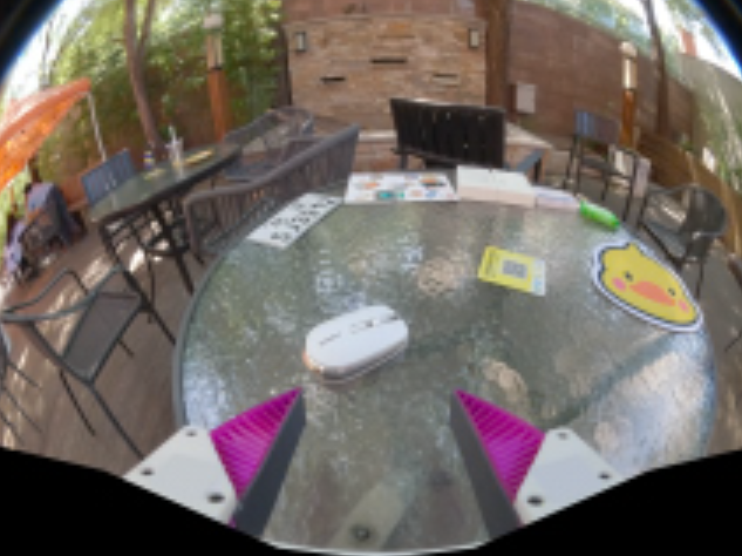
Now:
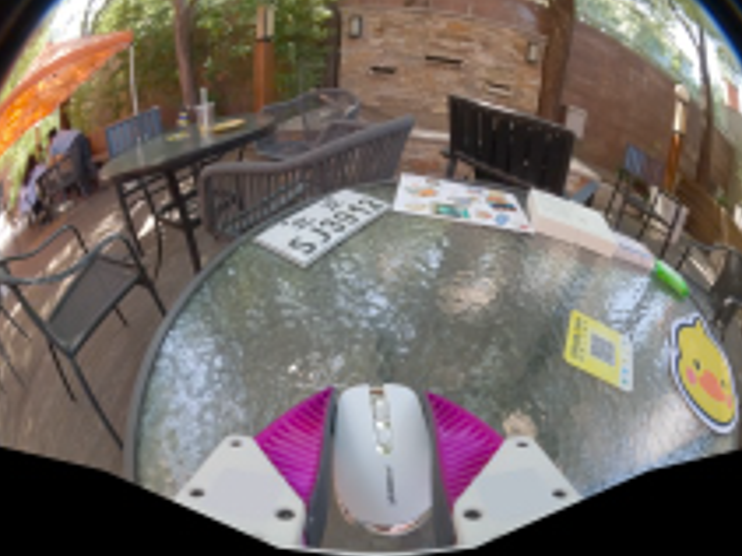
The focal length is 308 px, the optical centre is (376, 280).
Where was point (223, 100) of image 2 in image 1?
[185, 133]
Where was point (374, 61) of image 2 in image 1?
[323, 72]
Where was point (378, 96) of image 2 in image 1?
[331, 106]
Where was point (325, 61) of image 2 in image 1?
[276, 81]
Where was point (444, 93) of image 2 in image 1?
[392, 93]
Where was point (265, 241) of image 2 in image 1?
[253, 238]
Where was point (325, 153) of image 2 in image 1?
[287, 168]
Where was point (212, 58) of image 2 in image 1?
[169, 93]
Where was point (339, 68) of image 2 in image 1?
[290, 85]
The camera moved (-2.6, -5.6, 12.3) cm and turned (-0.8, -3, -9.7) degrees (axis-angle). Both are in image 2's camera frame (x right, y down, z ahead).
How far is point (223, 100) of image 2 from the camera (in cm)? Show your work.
Same point in image 1: (185, 133)
Lens distortion: too large to triangulate
Estimated depth ≈ 299.2 cm
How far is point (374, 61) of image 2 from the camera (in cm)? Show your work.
Same point in image 1: (323, 72)
Lens distortion: too large to triangulate
Estimated depth ≈ 313.0 cm
